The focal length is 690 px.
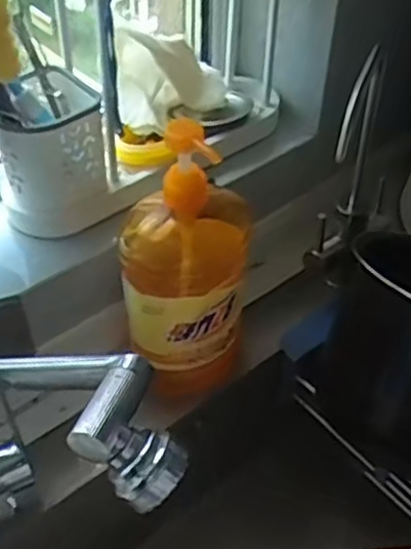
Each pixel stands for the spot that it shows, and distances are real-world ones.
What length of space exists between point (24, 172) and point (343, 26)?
0.427 m

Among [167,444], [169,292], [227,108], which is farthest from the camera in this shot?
[227,108]

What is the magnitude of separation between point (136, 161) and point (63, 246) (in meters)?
0.111

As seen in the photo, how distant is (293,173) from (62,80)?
11.10 inches

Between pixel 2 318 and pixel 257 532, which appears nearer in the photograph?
pixel 2 318

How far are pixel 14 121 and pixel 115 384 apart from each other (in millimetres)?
261

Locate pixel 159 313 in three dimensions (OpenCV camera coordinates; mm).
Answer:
(-40, 34, 596)

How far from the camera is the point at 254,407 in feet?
2.413

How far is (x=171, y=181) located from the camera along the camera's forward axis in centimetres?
55.7

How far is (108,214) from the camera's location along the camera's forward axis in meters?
0.635

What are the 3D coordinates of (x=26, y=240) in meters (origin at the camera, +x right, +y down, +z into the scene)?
(-0.169, -0.031, 0.649)

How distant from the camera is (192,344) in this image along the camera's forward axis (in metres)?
0.630

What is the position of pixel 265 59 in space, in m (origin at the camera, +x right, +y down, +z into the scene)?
(0.063, -0.227, 0.762)

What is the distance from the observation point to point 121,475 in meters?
0.399

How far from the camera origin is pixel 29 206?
62.6cm

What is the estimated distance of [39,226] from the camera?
0.640 meters

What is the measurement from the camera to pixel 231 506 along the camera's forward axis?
2.443ft

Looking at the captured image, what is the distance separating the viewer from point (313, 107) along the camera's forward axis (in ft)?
2.536

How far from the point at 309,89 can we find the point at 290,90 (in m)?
0.019

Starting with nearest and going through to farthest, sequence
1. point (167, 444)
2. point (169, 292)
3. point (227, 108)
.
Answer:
point (167, 444)
point (169, 292)
point (227, 108)

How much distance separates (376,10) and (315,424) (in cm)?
45.9

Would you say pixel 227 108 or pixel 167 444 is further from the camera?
pixel 227 108
